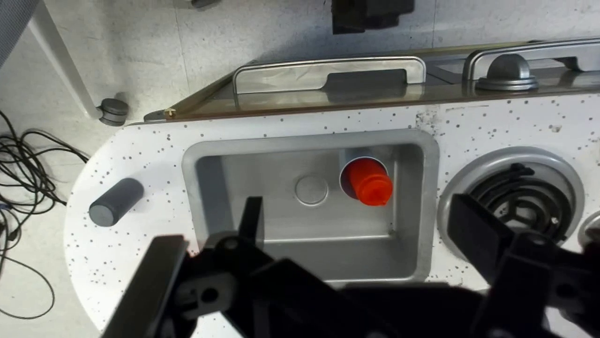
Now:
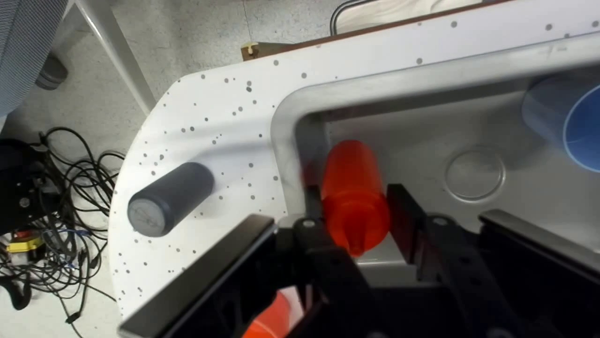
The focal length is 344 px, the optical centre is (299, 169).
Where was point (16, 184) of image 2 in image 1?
out of view
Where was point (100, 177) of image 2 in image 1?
[22, 154]
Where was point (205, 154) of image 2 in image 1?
[138, 173]
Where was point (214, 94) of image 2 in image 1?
[146, 139]
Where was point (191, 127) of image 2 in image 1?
[129, 157]
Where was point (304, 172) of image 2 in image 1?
[202, 188]
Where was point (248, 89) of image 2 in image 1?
[168, 138]
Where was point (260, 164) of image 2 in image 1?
[174, 182]
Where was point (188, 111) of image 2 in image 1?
[128, 147]
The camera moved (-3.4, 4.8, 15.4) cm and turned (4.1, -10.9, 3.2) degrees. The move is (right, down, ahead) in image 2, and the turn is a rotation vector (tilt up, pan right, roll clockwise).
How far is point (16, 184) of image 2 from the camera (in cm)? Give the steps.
Match in image 1: out of view, so can't triangulate
Depth by eye ≈ 90.8 cm
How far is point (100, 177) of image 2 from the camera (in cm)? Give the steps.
Match in image 1: (22, 154)
Lens distortion: small
Without the rotation = (22, 154) rotated by (-4.1, 10.9, -3.2) degrees = (117, 191)
Shift in x = 117 - 100 = 17 px
Pixels from centre = 117 - 299 = -182 px
Depth = (focal length · move right - pixels from centre · move ahead) / shift = (344 · (-3.4) - (-182) · 15.4) / 17 = (-1169.6 - (-2802.8)) / 17 = 1633.2 / 17 = 96.1 cm
